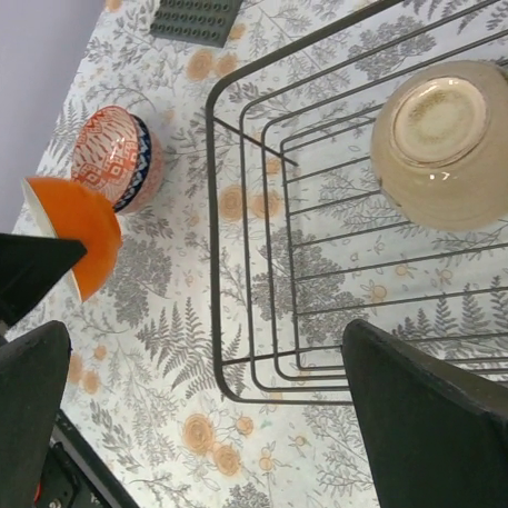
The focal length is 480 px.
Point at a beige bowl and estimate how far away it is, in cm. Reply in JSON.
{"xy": [460, 150], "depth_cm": 28.8}
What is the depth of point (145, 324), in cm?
55.1
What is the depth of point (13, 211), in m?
0.804
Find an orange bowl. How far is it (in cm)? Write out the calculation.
Position in the image: (73, 216)
Edges: (55, 178), (107, 278)
Size in the image = √((107 − 55)² + (278 − 178)²) = 113 px
Real size ≈ 9.3 cm
Distance = focal length × real size / size in the image = 480 × 9.3 / 113 = 39.5 cm
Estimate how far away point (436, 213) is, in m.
0.323
